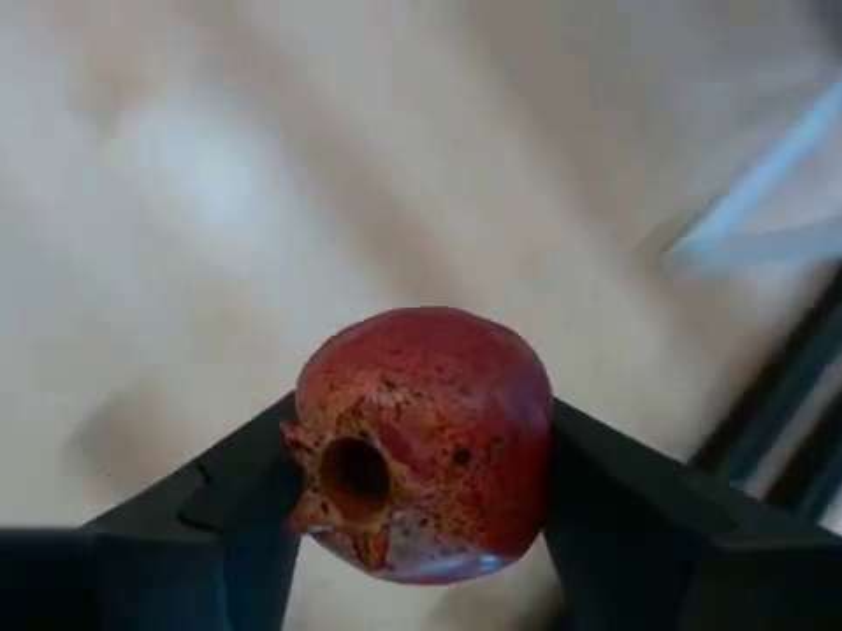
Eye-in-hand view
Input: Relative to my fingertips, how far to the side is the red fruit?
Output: left 0.004 metres
